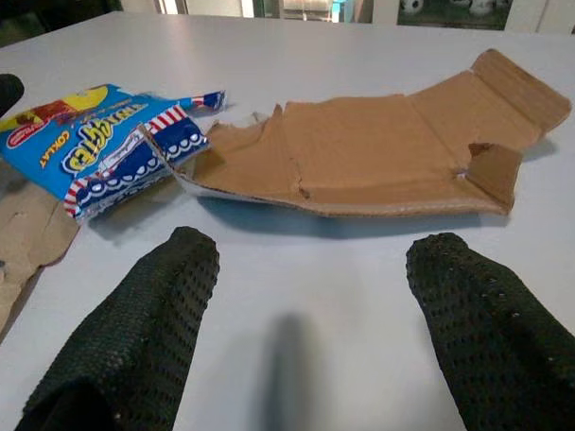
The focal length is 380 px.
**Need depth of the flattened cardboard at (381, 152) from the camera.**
10.2 in

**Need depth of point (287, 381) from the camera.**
5.9 in

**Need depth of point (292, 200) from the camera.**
8.6 in

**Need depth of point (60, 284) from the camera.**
7.9 in

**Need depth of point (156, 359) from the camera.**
2.5 in

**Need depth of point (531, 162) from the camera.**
10.0 in

